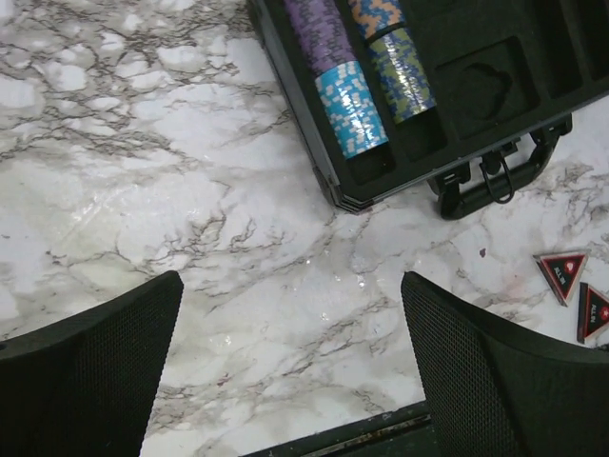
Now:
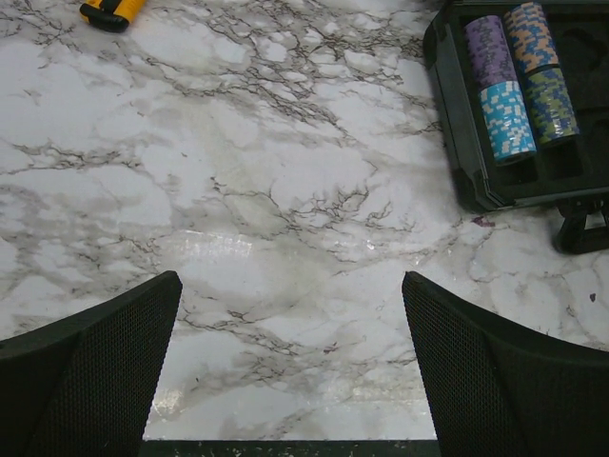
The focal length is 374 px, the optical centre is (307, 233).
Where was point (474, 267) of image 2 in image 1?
[355, 260]
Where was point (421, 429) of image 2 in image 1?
[326, 421]
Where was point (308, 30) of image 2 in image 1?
[104, 35]
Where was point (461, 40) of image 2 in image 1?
[281, 14]
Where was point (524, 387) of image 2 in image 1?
on the gripper
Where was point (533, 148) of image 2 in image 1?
[382, 139]
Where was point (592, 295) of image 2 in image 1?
[482, 251]
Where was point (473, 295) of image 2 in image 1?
[359, 288]
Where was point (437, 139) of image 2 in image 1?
[291, 130]
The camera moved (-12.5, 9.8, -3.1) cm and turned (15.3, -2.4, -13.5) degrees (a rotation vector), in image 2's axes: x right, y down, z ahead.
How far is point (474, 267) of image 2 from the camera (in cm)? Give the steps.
In image 1: (355, 260)
Lens distortion: small
Corrected for the turn = (355, 260) rotated by (-15.3, 2.4, 13.5) degrees = (354, 378)
Parallax in x = 354 - 474 = -120 px
Pixels from centre = 354 - 307 = 47 px
Depth = (focal length * move right - pixels from centre * move ahead) / parallax = (374 * (-12.5) - 47 * (-3.1)) / (-120) = (-4675 - (-145.7)) / (-120) = -4529.3 / (-120) = 37.7 cm
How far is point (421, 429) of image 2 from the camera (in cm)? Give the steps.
In image 1: (326, 421)
Lens distortion: small
Corrected for the turn = (326, 421) rotated by (-15.3, 2.4, 13.5) degrees = (280, 570)
Parallax in x = 280 - 421 = -141 px
Pixels from centre = 280 - 307 = -27 px
Depth = (focal length * move right - pixels from centre * move ahead) / parallax = (374 * (-12.5) - (-27) * (-3.1)) / (-141) = (-4675 - 83.7) / (-141) = -4758.7 / (-141) = 33.7 cm
